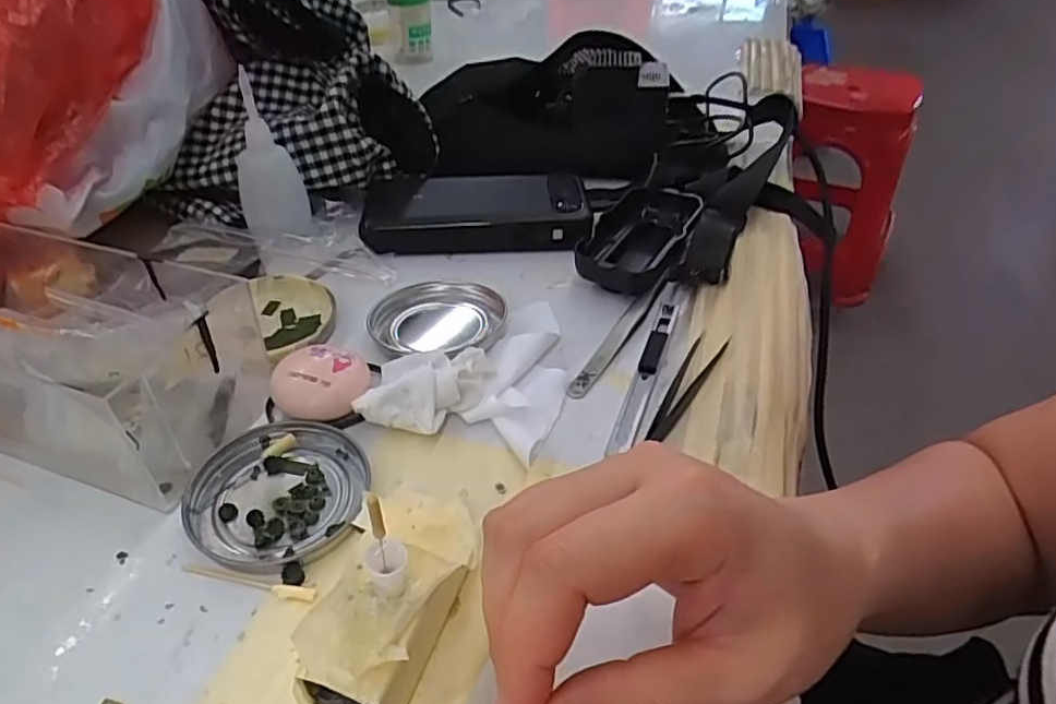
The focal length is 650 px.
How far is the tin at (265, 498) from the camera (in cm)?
29.3
